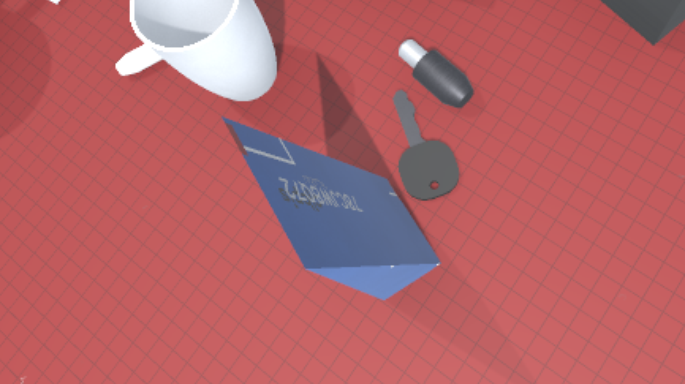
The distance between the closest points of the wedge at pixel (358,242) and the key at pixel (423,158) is 4 mm.
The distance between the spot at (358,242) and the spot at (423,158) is 94 mm.
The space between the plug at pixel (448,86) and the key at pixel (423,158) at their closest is 8 mm.
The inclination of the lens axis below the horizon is 72 deg.
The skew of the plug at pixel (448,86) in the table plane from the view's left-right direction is 47 deg.
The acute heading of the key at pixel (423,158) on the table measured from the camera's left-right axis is 73 deg.
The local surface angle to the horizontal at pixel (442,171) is 0 deg.
